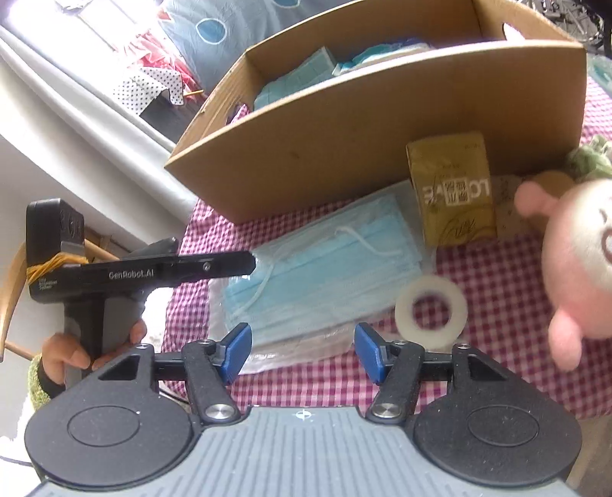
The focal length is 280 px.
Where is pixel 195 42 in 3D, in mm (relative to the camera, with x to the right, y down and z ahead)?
(-734, -1477, 1398)

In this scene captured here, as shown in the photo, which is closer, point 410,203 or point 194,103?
point 410,203

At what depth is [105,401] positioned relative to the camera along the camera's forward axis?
0.049 meters

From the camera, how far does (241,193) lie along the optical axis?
279mm

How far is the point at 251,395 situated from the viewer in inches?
8.63

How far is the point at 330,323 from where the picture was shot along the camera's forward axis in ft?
0.691

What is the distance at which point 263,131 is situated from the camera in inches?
8.03

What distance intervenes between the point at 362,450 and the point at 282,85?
0.462m

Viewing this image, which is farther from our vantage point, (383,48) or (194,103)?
(194,103)

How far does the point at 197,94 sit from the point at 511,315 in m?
2.272

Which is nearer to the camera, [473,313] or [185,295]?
[473,313]

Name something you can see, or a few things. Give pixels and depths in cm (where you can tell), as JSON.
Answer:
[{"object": "gold carton", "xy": [451, 195], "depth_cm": 16.7}, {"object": "pink plush toy", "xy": [578, 260]}, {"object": "cardboard box", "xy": [383, 126], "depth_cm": 18.1}]

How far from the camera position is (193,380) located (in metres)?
0.069

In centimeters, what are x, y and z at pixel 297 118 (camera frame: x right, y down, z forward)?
(-0.5, -10.3, 18.9)

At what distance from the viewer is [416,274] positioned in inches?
7.48

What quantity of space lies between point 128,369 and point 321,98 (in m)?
0.186

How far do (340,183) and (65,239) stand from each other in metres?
0.241

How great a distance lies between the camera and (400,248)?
0.201 m
